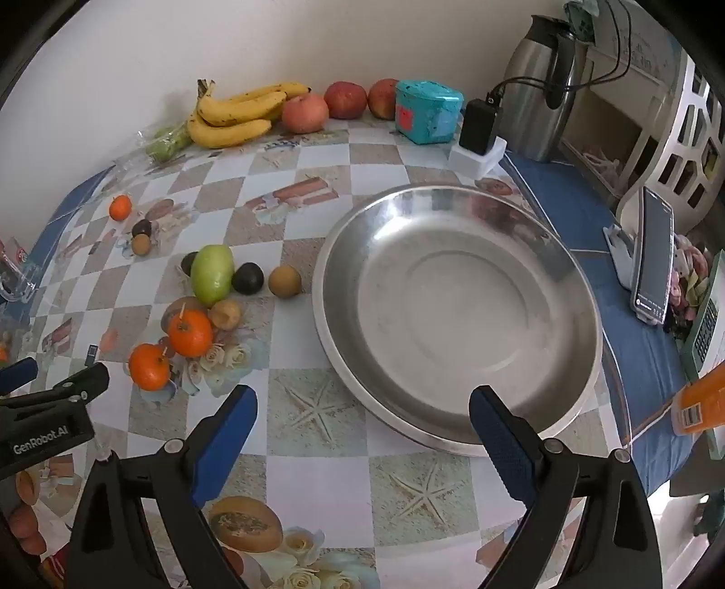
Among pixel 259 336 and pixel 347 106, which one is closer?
pixel 259 336

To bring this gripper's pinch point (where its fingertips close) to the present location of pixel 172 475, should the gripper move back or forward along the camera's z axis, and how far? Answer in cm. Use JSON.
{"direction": "back", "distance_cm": 7.8}

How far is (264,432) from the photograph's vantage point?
0.165 m

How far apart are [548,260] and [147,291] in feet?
1.299

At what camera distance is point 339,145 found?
33.3cm

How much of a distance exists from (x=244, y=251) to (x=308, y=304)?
0.092 metres

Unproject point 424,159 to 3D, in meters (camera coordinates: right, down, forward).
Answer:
(0.083, -0.199, 0.318)

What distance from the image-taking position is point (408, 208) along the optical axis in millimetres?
240

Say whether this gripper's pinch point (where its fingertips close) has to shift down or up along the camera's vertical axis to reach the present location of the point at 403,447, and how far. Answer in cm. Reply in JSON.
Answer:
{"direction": "down", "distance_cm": 5.0}

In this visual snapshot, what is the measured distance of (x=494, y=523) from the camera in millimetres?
127

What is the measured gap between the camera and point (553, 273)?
0.700 ft

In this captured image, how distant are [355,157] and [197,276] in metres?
0.241

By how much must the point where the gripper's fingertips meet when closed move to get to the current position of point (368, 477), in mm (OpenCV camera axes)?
(4, 67, 22)

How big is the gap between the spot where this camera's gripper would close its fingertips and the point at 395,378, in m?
0.057

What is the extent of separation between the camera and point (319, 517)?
0.446 ft

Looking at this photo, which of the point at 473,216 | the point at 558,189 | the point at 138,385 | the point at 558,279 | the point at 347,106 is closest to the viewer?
the point at 138,385

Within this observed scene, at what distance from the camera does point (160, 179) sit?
0.325 metres

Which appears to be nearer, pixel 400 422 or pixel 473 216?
pixel 400 422

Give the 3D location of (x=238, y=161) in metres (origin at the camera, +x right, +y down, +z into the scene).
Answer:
(-0.174, -0.213, 0.323)

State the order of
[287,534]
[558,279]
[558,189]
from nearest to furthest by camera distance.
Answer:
[287,534], [558,279], [558,189]

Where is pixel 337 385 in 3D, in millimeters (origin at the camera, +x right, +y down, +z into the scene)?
(-16, 50, 182)

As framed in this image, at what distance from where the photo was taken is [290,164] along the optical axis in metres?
0.310

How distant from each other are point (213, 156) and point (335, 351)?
0.386 m

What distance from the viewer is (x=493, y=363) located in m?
0.187

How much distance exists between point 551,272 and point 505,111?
1.069ft

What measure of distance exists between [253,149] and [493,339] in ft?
1.297

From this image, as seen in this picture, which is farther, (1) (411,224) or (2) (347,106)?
(2) (347,106)
